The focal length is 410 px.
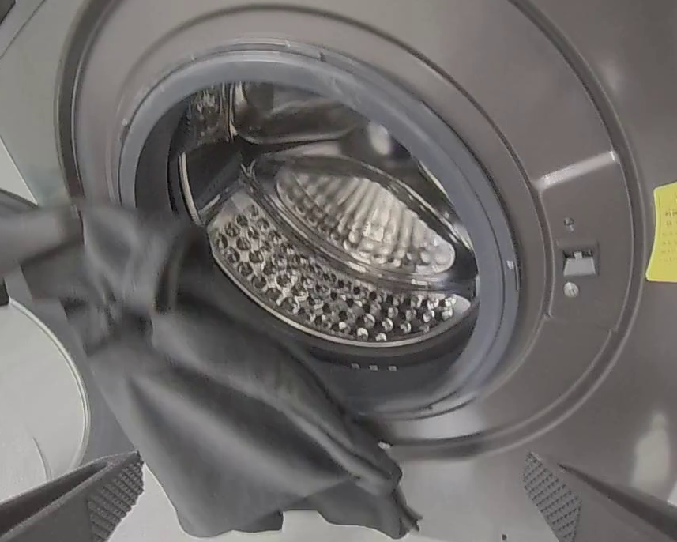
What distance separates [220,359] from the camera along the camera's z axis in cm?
17.5

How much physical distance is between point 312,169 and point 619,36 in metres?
0.494

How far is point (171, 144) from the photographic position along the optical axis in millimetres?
333

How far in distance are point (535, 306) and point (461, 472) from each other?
0.705 ft

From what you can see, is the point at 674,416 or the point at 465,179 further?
the point at 674,416

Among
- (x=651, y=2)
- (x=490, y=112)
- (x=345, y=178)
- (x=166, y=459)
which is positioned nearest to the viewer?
(x=651, y=2)

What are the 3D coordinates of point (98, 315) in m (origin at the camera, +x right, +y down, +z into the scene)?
(-0.105, 0.020, 0.163)

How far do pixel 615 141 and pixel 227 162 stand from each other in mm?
518

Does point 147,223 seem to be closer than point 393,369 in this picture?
Yes

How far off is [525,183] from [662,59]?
8.7 centimetres

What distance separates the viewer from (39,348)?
1.132 feet

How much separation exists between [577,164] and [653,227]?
0.167ft

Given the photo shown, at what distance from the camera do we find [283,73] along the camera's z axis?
202 mm

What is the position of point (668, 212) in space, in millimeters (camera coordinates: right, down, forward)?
(158, -26, 164)

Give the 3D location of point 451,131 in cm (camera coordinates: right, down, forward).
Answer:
(5.6, -6.8, 19.1)

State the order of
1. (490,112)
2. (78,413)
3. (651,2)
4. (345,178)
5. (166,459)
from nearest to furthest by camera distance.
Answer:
(651,2) → (490,112) → (166,459) → (78,413) → (345,178)

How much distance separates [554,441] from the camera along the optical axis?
0.288 meters

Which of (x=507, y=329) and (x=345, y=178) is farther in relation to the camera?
(x=345, y=178)

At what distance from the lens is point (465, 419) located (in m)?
0.319

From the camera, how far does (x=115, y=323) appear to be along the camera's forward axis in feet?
0.547

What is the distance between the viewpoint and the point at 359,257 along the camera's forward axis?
0.644 metres

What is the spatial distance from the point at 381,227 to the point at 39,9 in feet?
1.644

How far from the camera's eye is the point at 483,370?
275mm
